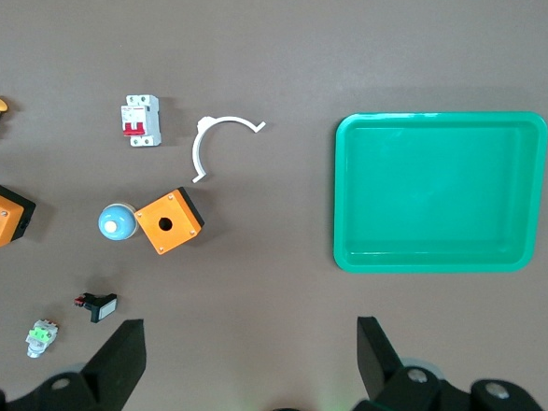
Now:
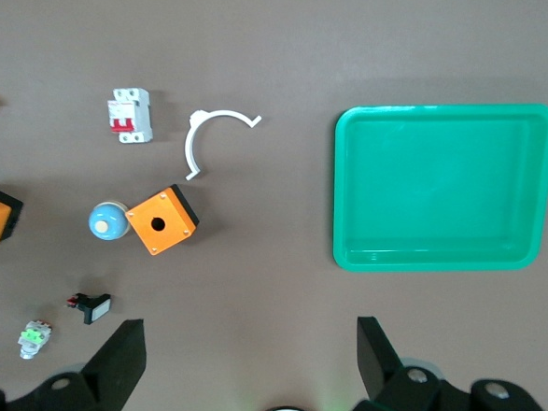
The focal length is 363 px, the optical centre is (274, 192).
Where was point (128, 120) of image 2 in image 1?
[139, 124]
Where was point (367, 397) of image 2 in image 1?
on the gripper
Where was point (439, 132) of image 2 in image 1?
[435, 138]
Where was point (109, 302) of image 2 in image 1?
[116, 301]
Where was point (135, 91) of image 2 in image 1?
[146, 97]
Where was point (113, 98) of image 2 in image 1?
[125, 103]
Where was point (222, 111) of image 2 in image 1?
[228, 117]
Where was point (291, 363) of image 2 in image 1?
[292, 364]
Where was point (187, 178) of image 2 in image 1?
[193, 181]
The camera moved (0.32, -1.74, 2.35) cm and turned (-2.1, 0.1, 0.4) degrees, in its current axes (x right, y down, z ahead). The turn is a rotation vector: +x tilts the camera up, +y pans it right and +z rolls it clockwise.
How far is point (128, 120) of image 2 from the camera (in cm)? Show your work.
Match in image 1: (139, 124)
Lens distortion: small
With the camera's turn undone = (139, 124) rotated by (2.1, -0.1, -0.4) degrees = (137, 111)
Parallax in x = 137 - 128 = 9 px, too small to triangulate
Depth ≈ 50.5 cm
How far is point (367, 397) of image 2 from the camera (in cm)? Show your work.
Match in image 1: it moves with the camera, so can't triangulate
Depth ≈ 67.2 cm
